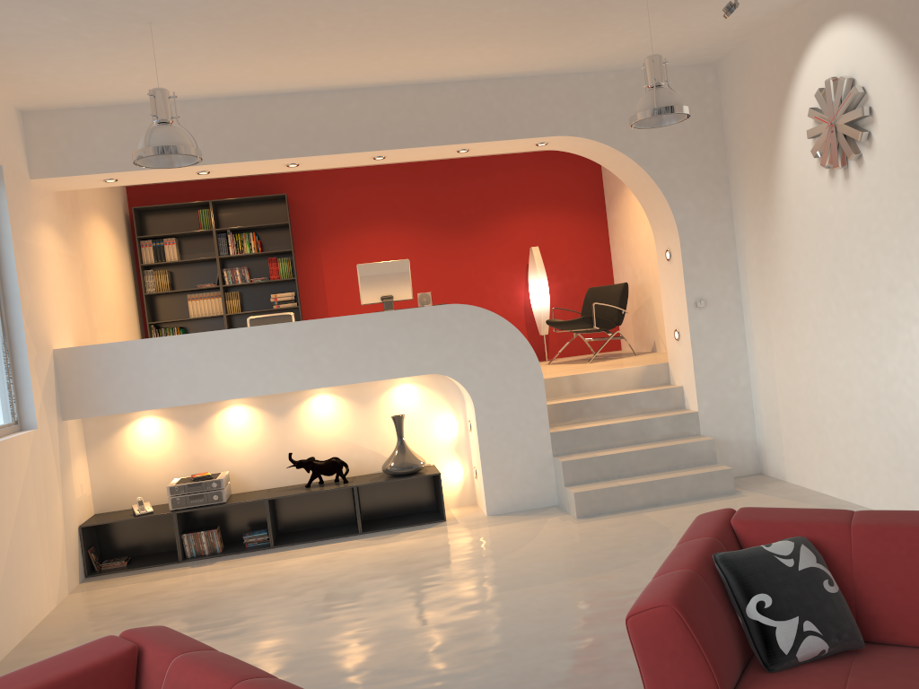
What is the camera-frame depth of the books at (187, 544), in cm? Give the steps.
Opposite edges: (184, 533), (189, 558)
Actual span parallel to the image plane ≈ 19.6 cm
Apparent span = √((189 − 184)² + (558 − 533)²) = 25 px
Focal length ≈ 800 px
Depth = focal length × actual span ÷ apparent span = 800 × 19.6 ÷ 25 = 627.2 cm
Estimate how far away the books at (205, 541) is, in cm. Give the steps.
Opposite edges: (202, 531), (207, 555)
Actual span parallel to the image plane ≈ 19.5 cm
Apparent span = √((207 − 202)² + (555 − 531)²) = 25 px
Depth = focal length × actual span ÷ apparent span = 800 × 19.5 ÷ 25 = 624.0 cm
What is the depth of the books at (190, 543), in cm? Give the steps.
Opposite edges: (187, 533), (191, 557)
Actual span parallel to the image plane ≈ 18.9 cm
Apparent span = √((191 − 187)² + (557 − 533)²) = 24 px
Depth = focal length × actual span ÷ apparent span = 800 × 18.9 ÷ 24 = 630.0 cm
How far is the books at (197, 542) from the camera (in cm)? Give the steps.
Opposite edges: (196, 531), (198, 556)
Actual span parallel to the image plane ≈ 19.7 cm
Apparent span = √((198 − 196)² + (556 − 531)²) = 25 px
Depth = focal length × actual span ÷ apparent span = 800 × 19.7 ÷ 25 = 630.4 cm
